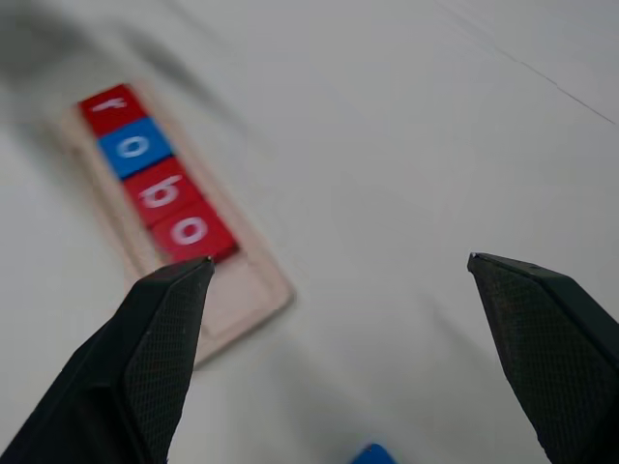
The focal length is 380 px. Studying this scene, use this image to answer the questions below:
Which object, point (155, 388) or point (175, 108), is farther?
point (175, 108)

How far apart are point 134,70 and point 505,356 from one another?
26.4 cm

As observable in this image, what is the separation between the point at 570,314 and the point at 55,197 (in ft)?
0.76

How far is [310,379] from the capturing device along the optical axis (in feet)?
0.55

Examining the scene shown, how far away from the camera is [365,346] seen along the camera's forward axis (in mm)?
177

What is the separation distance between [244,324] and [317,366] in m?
0.04

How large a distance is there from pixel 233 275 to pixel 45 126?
152mm

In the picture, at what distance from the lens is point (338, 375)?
0.559 ft

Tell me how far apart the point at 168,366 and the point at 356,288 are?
5.10 inches

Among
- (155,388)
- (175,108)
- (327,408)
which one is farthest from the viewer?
(175,108)

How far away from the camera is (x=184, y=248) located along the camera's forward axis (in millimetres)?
184

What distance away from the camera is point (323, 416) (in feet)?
0.53

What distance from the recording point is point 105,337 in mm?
62

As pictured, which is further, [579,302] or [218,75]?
[218,75]

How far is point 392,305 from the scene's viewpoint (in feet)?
0.61

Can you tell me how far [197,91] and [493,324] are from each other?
222 millimetres

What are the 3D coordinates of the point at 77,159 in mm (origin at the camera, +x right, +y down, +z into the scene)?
(-129, -41, 215)

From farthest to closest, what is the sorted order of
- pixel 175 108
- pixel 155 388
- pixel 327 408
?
pixel 175 108 → pixel 327 408 → pixel 155 388

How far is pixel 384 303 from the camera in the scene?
0.615 feet

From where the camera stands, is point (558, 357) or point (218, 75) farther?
point (218, 75)

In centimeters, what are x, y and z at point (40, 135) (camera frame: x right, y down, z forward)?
(-15.6, -5.7, 22.3)

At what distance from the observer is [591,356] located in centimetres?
6.0

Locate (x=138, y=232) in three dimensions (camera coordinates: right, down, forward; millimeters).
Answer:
(-85, 1, 195)
